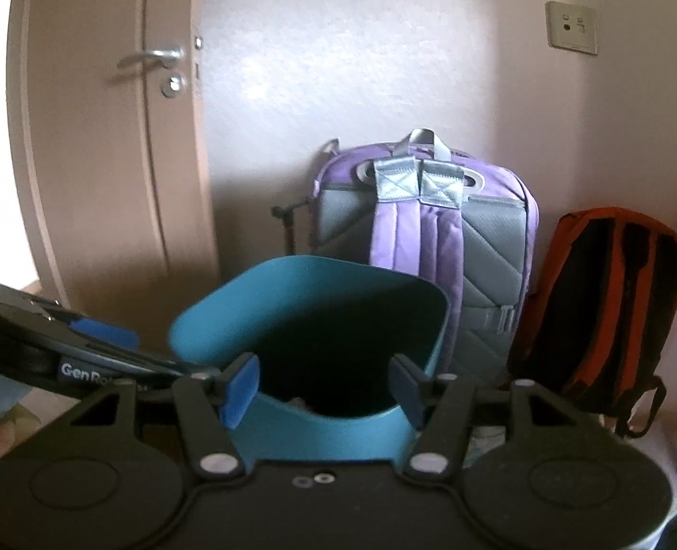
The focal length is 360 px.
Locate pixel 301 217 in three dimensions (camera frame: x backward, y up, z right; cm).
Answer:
(-68.5, 11.2, -7.2)

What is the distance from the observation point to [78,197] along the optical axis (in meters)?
0.75

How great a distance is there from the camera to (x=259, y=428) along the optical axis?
9.39 inches

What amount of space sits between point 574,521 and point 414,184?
1.305ft

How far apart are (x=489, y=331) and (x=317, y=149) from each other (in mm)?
452

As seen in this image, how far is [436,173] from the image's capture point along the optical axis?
389 mm

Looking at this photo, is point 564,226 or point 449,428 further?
point 564,226

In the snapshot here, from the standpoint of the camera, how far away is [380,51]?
524 mm

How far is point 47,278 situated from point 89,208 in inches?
16.35

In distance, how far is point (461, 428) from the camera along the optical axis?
2.65 inches

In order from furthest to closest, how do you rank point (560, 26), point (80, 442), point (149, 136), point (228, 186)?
1. point (228, 186)
2. point (149, 136)
3. point (560, 26)
4. point (80, 442)

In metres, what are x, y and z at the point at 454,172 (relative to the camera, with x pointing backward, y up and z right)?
(-0.382, 0.118, 0.134)

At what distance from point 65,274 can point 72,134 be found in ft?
1.53

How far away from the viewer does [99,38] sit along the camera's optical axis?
538mm

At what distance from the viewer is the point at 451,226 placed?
0.40 m

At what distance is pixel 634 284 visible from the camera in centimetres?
41.0

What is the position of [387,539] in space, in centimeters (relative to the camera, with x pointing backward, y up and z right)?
(-3.9, -3.7, 0.7)

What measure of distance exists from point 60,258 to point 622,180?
4.657 feet

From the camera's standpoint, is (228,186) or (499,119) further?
(228,186)

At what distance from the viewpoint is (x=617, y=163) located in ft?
1.39

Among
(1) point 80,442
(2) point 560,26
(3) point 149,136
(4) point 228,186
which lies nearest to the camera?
(1) point 80,442

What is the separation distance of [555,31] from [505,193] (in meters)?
0.33

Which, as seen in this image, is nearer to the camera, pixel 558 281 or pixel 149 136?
pixel 558 281
